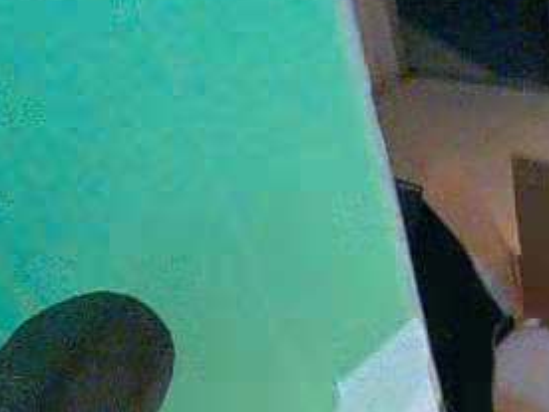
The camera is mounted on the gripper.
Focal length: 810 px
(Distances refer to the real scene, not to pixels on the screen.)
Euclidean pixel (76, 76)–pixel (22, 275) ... 0.03 meters.
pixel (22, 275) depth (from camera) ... 0.13 meters.
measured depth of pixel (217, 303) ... 0.16 meters.
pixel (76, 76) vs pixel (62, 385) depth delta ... 0.05 meters.
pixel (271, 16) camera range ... 0.16 meters.
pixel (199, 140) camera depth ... 0.15 meters.
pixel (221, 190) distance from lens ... 0.16 meters.
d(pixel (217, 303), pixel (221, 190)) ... 0.02 meters.
